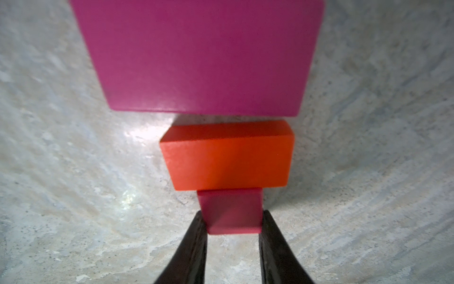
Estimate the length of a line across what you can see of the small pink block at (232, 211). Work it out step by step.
Physical size ~ 3.1 cm
Edges: (202, 213), (262, 210)
Size in pixels = sqrt((262 - 202)**2 + (213 - 210)**2) = 60 px
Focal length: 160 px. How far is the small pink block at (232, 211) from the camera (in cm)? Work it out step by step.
Distance from the camera = focal length * physical size / size in pixels = 160 * 3.1 / 60 = 8.3 cm
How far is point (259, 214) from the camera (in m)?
0.082
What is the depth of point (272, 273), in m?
0.068
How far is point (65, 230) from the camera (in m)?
0.105
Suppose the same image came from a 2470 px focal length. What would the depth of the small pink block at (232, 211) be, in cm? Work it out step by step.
Distance from the camera = focal length * physical size / size in pixels = 2470 * 3.1 / 60 = 127.6 cm
